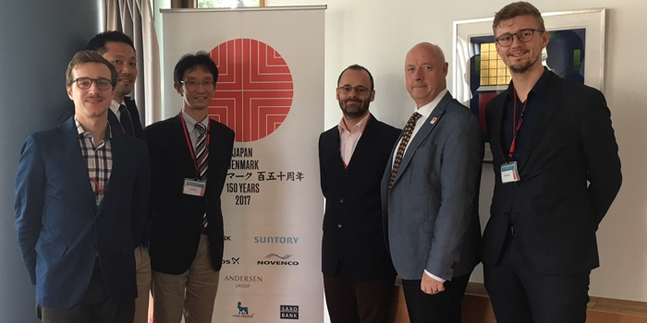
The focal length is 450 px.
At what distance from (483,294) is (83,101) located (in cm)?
219

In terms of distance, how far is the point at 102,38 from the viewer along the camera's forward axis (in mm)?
2236

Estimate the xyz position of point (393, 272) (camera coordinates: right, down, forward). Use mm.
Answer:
(363, 580, 2334)

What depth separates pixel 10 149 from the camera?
2.13m

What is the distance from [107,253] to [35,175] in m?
0.39

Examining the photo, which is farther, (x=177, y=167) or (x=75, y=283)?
(x=177, y=167)

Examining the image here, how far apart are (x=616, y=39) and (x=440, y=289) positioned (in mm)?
1669

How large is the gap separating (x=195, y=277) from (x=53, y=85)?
1204 millimetres

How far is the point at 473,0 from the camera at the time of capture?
106 inches

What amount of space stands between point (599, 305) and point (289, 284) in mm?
1719

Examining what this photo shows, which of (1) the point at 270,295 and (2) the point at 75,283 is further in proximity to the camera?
(1) the point at 270,295

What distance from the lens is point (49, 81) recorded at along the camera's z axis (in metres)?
2.21

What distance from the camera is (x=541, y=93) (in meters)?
1.76

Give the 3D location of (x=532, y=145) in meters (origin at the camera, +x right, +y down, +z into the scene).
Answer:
(0.80, -0.06, 1.72)

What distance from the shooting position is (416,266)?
6.35 ft

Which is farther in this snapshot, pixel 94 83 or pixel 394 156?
pixel 394 156

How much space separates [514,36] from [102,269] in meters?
1.88

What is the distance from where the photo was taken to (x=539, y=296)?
171cm

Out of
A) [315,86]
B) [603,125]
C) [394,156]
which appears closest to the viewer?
[603,125]

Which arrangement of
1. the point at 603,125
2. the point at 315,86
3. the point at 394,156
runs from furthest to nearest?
the point at 315,86 → the point at 394,156 → the point at 603,125

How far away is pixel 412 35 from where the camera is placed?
287 centimetres

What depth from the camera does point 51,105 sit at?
223cm

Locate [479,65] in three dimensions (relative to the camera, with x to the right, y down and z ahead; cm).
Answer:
(91, -57, 263)
